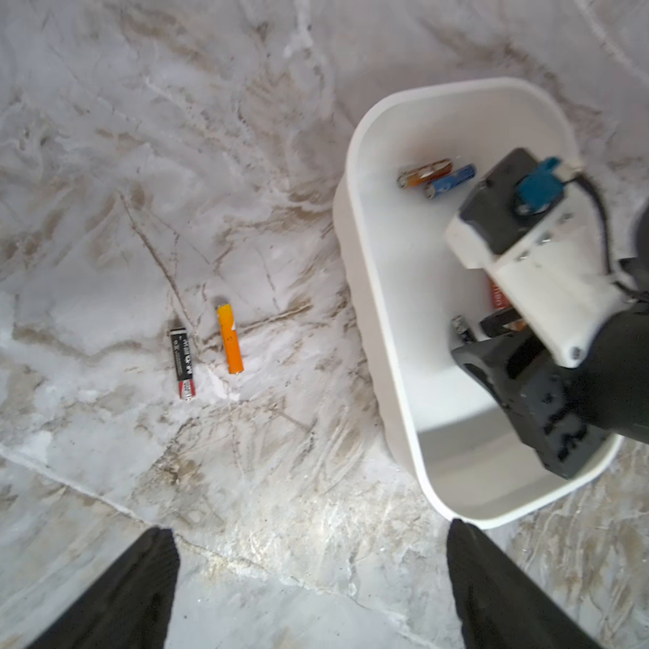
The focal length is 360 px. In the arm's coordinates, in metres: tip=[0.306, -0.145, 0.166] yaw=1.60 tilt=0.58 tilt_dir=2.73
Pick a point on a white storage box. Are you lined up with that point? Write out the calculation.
White storage box: at (454, 440)
Going straight down, the gripper lands at: (250, 428)
Offset right in the image ≈ 0.157 m
Offset up in the image ≈ -0.016 m
Image right, in the arm's axes = (cos(yaw), sin(yaw)) = (cos(1.60), sin(1.60)) = (-0.029, 1.000)
Image up, in the arm's axes = (-sin(yaw), cos(yaw)) = (-1.000, -0.029)
Move = offset right × image right + offset up × image up = 0.157 × (-0.029, 1.000) + (-0.016) × (-1.000, -0.029) = (0.011, 0.157) m
Target = tip + move = (0.306, -0.145) + (0.011, 0.157) = (0.317, 0.012) m
Distance to move = √(0.011² + 0.157²) = 0.157 m
Lined up (within 0.02 m)? 0.157 ≥ 0.02, so no
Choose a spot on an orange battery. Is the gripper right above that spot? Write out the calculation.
Orange battery: at (226, 318)
Going straight down, the gripper lands at: (250, 428)
Offset right in the image ≈ -0.017 m
Offset up in the image ≈ 0.069 m
Image right, in the arm's axes = (cos(yaw), sin(yaw)) = (cos(1.60), sin(1.60)) = (-0.029, 1.000)
Image up, in the arm's axes = (-sin(yaw), cos(yaw)) = (-1.000, -0.029)
Move = offset right × image right + offset up × image up = -0.017 × (-0.029, 1.000) + 0.069 × (-1.000, -0.029) = (-0.069, -0.019) m
Target = tip + move = (0.306, -0.145) + (-0.069, -0.019) = (0.237, -0.164) m
Distance to move = √((-0.069)² + (-0.019)²) = 0.072 m
Lined up (within 0.02 m)? 0.072 ≥ 0.02, so no
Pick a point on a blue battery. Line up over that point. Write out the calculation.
Blue battery: at (450, 181)
Going straight down, the gripper lands at: (250, 428)
Offset right in the image ≈ 0.147 m
Offset up in the image ≈ 0.170 m
Image right, in the arm's axes = (cos(yaw), sin(yaw)) = (cos(1.60), sin(1.60)) = (-0.029, 1.000)
Image up, in the arm's axes = (-sin(yaw), cos(yaw)) = (-1.000, -0.029)
Move = offset right × image right + offset up × image up = 0.147 × (-0.029, 1.000) + 0.170 × (-1.000, -0.029) = (-0.174, 0.142) m
Target = tip + move = (0.306, -0.145) + (-0.174, 0.142) = (0.132, -0.003) m
Distance to move = √((-0.174)² + 0.142²) = 0.225 m
Lined up before the move (within 0.02 m)? 0.225 ≥ 0.02, so no
